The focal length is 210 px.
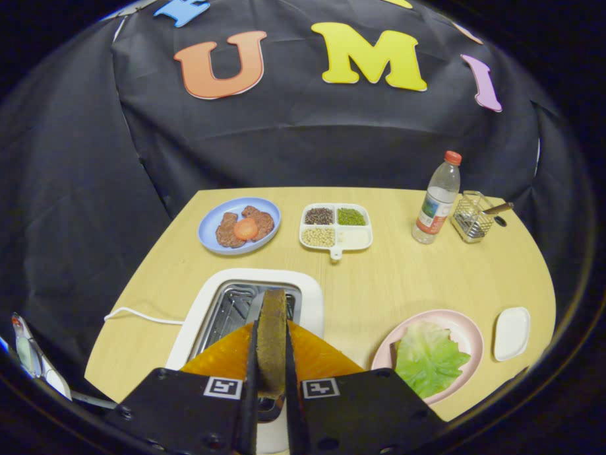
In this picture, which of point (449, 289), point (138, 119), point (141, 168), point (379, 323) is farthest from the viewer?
point (141, 168)

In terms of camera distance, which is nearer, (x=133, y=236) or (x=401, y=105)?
(x=401, y=105)

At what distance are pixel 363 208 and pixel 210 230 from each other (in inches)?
15.40

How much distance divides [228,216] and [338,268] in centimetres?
31.3

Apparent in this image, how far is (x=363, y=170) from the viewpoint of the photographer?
2.372ft

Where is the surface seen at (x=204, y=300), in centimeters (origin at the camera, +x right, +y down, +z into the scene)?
(-9.5, 8.1, 17.9)

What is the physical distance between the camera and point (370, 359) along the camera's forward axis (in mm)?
249

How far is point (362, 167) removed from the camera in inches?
28.12

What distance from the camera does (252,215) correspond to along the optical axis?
51.9cm

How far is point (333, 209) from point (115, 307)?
61.4 cm

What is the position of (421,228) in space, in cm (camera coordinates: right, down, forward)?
(26.9, 0.0, 42.5)

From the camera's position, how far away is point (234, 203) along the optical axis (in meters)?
0.56

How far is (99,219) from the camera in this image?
485mm

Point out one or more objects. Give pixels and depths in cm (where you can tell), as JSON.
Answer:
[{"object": "wire basket", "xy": [471, 217]}, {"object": "white cable", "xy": [142, 315]}, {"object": "white toaster", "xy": [307, 285], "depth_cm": 18.8}, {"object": "small white tray", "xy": [511, 333]}, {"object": "pink plate", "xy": [468, 325]}, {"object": "water bottle", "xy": [436, 199]}]

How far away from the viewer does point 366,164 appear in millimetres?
706

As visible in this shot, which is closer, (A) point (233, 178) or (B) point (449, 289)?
(B) point (449, 289)

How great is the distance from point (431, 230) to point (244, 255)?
1.376 ft

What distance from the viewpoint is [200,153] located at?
2.163 feet
